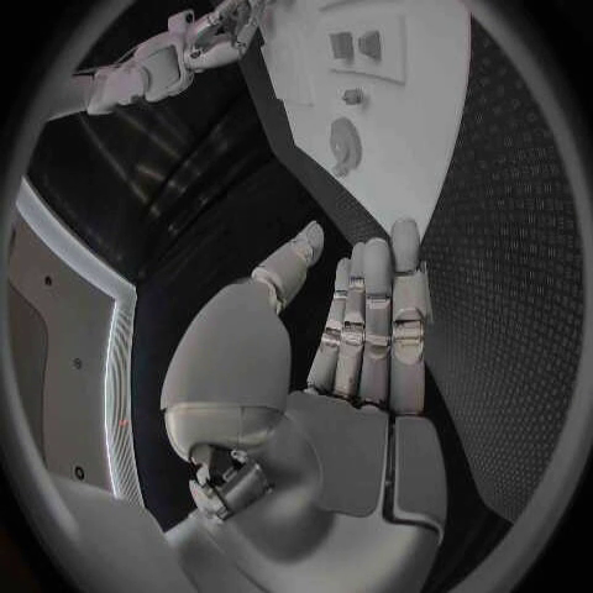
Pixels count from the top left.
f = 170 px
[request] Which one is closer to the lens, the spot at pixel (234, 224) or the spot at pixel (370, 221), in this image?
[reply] the spot at pixel (370, 221)
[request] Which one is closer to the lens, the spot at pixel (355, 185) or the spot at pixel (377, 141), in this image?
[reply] the spot at pixel (377, 141)
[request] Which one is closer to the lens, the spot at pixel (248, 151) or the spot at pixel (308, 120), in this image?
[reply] the spot at pixel (308, 120)
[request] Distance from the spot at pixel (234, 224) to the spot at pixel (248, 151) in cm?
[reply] 55.2 centimetres
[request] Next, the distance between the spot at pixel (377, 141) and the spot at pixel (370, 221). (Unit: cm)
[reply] 11.8 centimetres
